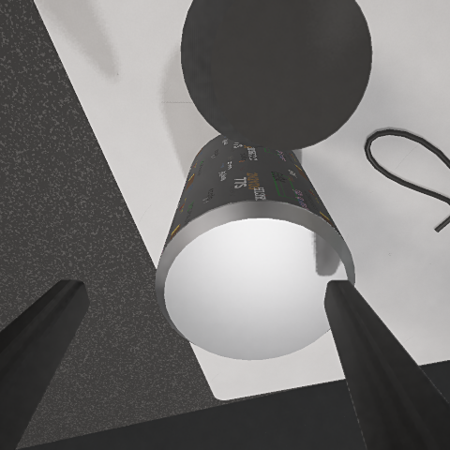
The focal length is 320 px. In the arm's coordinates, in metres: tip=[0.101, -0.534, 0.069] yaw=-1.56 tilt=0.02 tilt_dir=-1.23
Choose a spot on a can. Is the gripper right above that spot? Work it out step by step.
Can: at (249, 254)
Where the gripper would land: (209, 275)
Gap right in the picture ≈ 0.014 m
Gap up in the picture ≈ 0.009 m
Picture right, in the arm's axes = (cos(yaw), sin(yaw)) = (cos(-1.56), sin(-1.56)) = (0.011, -1.000)
Picture up, in the arm's axes = (-sin(yaw), cos(yaw)) = (1.000, 0.011)
Move = gap right × picture right + gap up × picture up = 0.014 × (0.011, -1.000) + 0.009 × (1.000, 0.011) = (0.009, -0.014) m
New position = tip + move = (0.101, -0.534) + (0.009, -0.014) = (0.110, -0.548) m
Length of the move = √(0.009² + (-0.014)²) = 0.017 m
Lined up (within 0.02 m)? 0.017 < 0.02, so yes
